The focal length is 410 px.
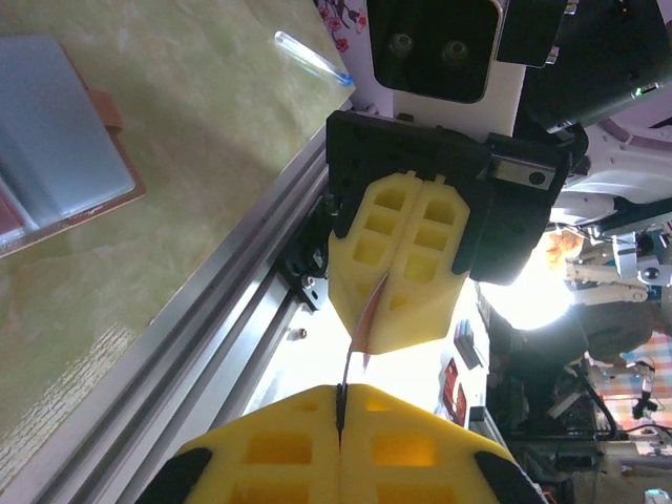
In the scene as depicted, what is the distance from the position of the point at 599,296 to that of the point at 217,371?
128.9cm

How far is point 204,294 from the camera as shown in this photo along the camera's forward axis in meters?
0.31

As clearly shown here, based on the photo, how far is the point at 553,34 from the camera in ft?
0.42

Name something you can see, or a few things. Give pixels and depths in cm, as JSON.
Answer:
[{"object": "card holder", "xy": [53, 158], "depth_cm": 22.5}]

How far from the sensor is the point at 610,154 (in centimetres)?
32.5

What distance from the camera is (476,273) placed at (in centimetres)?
19.7

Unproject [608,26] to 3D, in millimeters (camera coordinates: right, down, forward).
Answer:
(122, -101, 183)

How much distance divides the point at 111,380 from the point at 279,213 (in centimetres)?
21.8

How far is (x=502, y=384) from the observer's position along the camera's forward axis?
11.459ft

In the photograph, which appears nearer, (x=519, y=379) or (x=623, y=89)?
(x=623, y=89)

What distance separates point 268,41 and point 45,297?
365 millimetres

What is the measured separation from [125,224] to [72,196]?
4.1 centimetres

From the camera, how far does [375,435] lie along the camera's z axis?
0.07 meters

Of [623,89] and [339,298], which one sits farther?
[623,89]

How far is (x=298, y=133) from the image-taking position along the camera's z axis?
472 millimetres

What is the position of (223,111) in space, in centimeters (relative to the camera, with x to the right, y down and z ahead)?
(-10.2, -12.6, 37.2)

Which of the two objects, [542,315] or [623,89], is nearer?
[623,89]

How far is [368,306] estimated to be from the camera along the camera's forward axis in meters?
0.13
